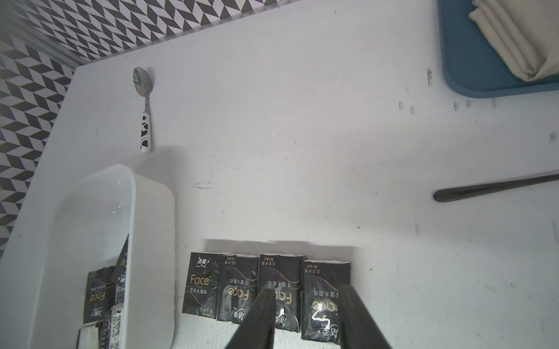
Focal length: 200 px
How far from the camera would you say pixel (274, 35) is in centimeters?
Roughly 30.2 centimetres.
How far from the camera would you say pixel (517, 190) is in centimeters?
Roughly 16.8 centimetres.
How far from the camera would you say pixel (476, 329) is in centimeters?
Roughly 15.6 centimetres.
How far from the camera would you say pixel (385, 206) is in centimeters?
Roughly 19.7 centimetres.
